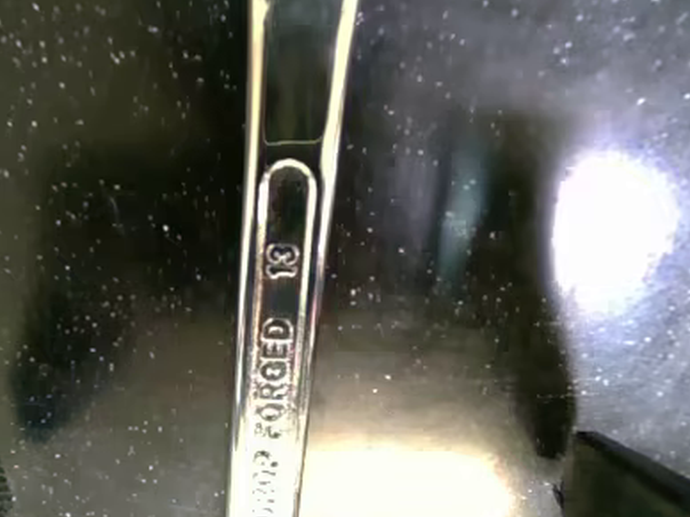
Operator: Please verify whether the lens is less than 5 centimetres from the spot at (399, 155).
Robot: nope
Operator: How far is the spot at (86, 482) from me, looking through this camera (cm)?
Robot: 10.0
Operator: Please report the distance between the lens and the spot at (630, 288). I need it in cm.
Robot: 9.2
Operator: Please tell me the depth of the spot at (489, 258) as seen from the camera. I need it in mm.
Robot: 88
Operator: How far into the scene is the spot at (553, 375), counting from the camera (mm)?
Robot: 98
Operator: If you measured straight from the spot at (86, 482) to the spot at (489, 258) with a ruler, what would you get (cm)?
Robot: 8.1
